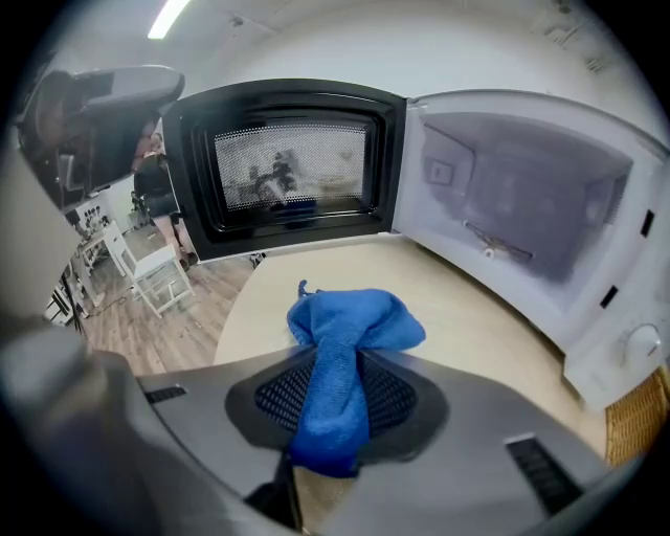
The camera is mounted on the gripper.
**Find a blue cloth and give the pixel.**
[356, 319]

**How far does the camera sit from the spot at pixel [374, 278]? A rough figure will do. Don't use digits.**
twenty centimetres

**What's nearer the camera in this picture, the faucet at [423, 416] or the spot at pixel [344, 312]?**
not in view

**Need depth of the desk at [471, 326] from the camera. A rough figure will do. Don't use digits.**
fourteen centimetres

